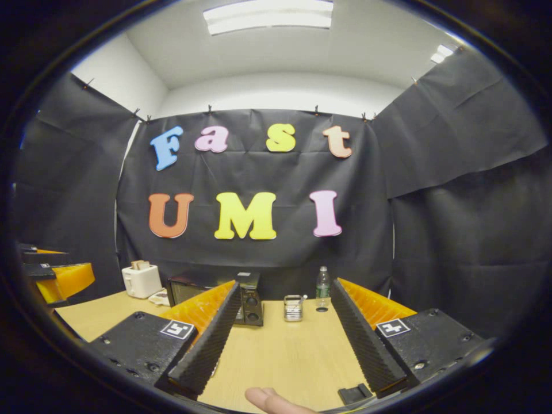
### Which one's nearer, the spot at [396, 224] or the oven at [248, 299]?
[a] the oven at [248, 299] [b] the spot at [396, 224]
[a] the oven at [248, 299]

### Is the spot at [223, 122] more distant from the camera than 65 in?
[a] Yes [b] No
[b] No

### Is the spot at [203, 296] or is the spot at [332, 156] the farther one from the camera?
[a] the spot at [203, 296] [b] the spot at [332, 156]
[b] the spot at [332, 156]

### Say the depth of the spot at [370, 88].
[a] 175.9 in [b] 106.5 in [c] 64.5 in [d] 290.7 in
[c] 64.5 in

